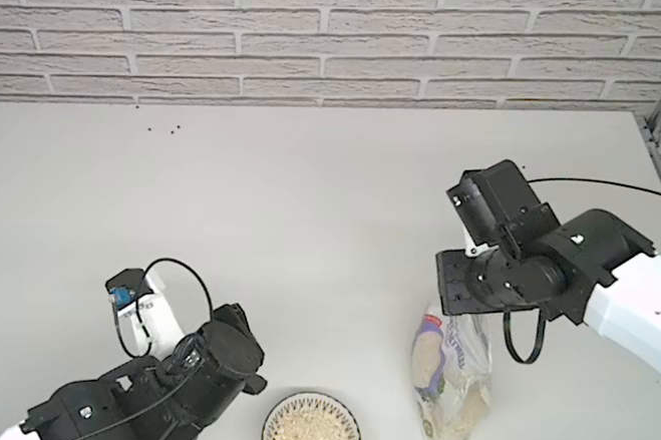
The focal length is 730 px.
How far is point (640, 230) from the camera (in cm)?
56.2
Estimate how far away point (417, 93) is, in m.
1.228
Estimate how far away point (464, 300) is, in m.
0.724
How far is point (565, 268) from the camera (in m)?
0.549
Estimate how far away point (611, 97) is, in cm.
123.0
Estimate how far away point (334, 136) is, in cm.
122.4
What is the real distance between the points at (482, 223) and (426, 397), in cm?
31.8
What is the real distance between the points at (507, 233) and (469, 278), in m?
0.122
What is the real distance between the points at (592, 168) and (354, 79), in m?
0.408
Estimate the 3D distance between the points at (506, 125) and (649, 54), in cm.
24.4
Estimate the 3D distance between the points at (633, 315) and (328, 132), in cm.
75.5
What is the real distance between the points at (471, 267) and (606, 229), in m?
0.172
